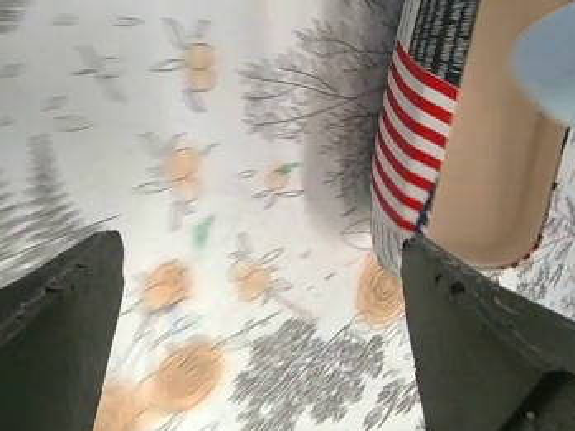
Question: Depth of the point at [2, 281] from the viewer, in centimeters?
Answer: approx. 19.1 cm

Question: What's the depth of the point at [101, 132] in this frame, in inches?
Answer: approx. 7.8 in

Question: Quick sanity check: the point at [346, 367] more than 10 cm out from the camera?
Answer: yes

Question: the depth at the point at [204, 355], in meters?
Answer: approx. 0.247 m

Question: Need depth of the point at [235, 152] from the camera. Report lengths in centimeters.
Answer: approx. 23.0 cm

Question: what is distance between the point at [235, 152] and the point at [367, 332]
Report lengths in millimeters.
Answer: approx. 119 mm

